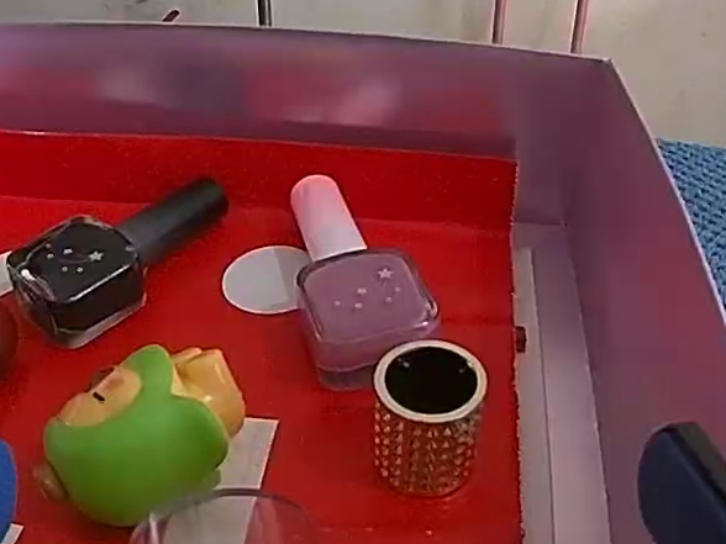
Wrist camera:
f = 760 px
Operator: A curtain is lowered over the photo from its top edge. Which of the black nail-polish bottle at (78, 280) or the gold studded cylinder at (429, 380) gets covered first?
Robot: the black nail-polish bottle
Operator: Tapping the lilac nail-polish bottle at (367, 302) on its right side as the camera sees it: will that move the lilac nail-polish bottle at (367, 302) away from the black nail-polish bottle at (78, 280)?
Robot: no
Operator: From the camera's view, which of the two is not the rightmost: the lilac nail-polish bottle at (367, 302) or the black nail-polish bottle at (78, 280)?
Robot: the black nail-polish bottle
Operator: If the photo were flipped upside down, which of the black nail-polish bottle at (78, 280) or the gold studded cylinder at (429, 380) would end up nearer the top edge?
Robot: the gold studded cylinder
